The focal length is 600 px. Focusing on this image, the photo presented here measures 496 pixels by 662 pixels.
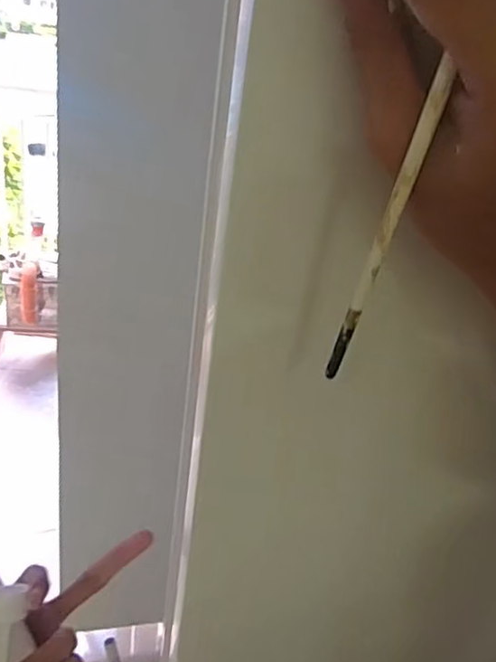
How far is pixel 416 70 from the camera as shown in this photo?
7.05 inches

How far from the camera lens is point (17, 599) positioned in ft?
1.25

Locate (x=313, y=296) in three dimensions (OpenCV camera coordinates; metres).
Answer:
(0.029, -0.017, 0.259)

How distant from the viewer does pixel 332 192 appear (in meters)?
0.23

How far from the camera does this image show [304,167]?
0.23 metres

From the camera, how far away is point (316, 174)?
230 mm

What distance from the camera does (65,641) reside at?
410 mm

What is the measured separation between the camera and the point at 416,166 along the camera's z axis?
187 millimetres

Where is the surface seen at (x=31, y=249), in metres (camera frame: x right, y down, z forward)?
(-0.940, -0.373, 2.573)

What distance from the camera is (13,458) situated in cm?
235.4

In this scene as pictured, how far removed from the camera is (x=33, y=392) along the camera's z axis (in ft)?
8.69

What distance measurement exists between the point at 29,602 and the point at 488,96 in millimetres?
377

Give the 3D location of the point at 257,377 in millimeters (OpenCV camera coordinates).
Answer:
(5, 19, 280)
